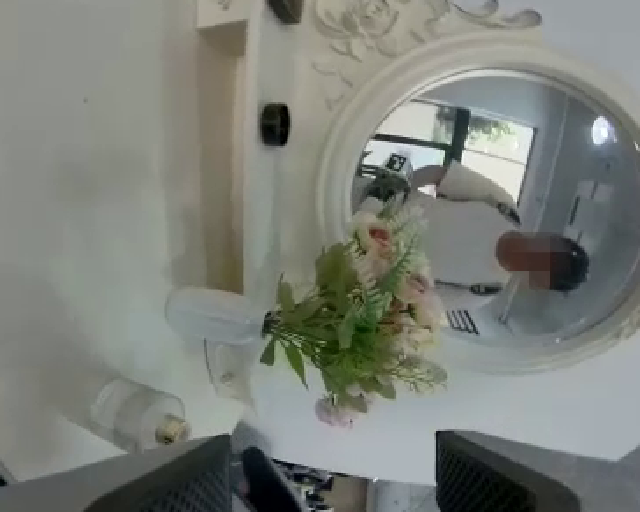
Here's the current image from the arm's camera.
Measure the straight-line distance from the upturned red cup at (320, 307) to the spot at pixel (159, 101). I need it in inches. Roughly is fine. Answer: not in frame
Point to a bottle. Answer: (138, 412)
